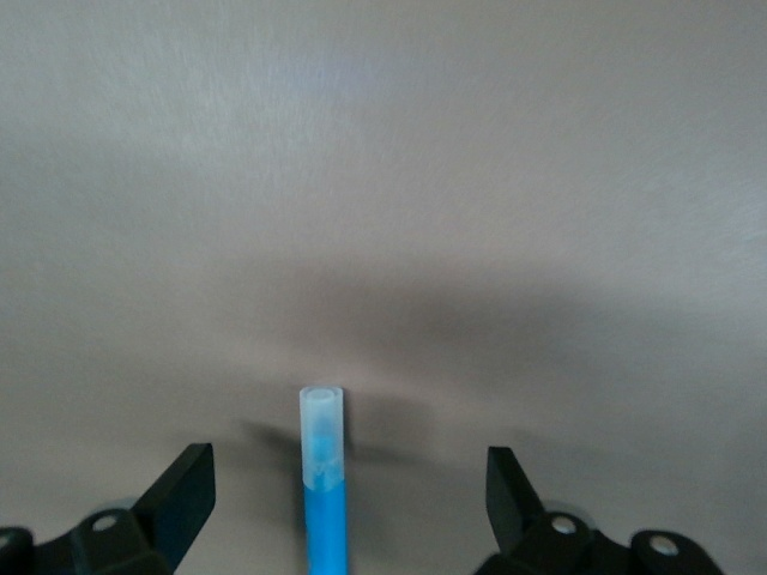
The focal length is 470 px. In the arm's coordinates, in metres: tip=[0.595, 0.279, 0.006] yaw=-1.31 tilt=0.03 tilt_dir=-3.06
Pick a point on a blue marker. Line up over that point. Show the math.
Blue marker: at (324, 480)
Where the gripper would land: (357, 442)
Offset right in the image ≈ -0.012 m
Offset up in the image ≈ -0.010 m
Image right, in the arm's axes = (cos(yaw), sin(yaw)) = (cos(-1.31), sin(-1.31)) = (0.258, -0.966)
Image up, in the arm's axes = (-sin(yaw), cos(yaw)) = (0.966, 0.258)
Move = offset right * image right + offset up * image up = -0.012 * (0.258, -0.966) + (-0.010) * (0.966, 0.258) = (-0.013, 0.009) m
New position = tip + move = (0.595, 0.279) + (-0.013, 0.009) = (0.582, 0.288) m
Length of the move = sqrt((-0.013)^2 + 0.009^2) = 0.016 m
Lined up to begin with (within 0.02 m)? 0.016 < 0.02, so yes
